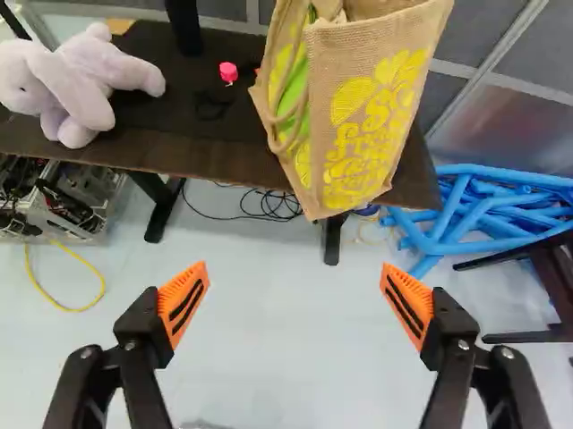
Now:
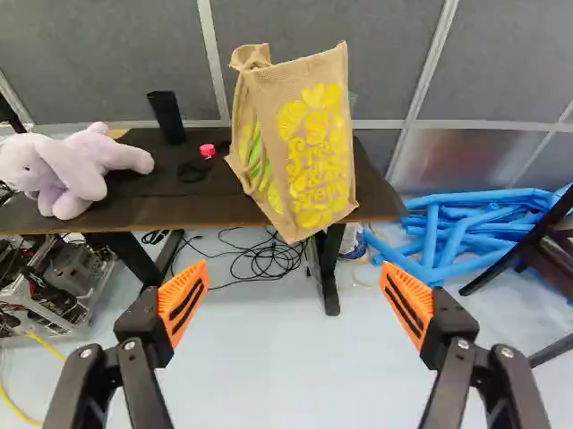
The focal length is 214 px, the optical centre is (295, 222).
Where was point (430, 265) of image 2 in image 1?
[436, 238]
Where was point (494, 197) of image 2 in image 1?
[531, 181]
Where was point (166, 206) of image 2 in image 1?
[182, 150]
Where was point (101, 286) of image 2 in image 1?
[116, 197]
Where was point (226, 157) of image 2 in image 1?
[250, 89]
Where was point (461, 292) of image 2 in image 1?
[455, 267]
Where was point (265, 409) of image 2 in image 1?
[259, 327]
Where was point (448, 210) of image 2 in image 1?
[478, 184]
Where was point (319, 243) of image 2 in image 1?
hidden
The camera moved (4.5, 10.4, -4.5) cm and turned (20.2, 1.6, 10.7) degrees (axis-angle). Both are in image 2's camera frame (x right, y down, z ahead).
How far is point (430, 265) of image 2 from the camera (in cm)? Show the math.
In image 1: (436, 238)
Lens distortion: small
Without the rotation = (436, 238) rotated by (-20.2, -1.6, -10.7) degrees = (445, 289)
Shift in y = 289 - 265 = 24 px
Pixels from centre = 289 - 222 = 67 px
Depth = (focal length × move down - pixels from centre × move ahead) / shift = (214 × 10.4 - 67 × (-4.5)) / 24 = (2225.6 - (-301.5)) / 24 = 2527.1 / 24 = 105.3 cm
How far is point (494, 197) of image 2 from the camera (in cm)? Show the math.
In image 1: (531, 181)
Lens distortion: too large to triangulate
Depth by eye ≈ 126.8 cm
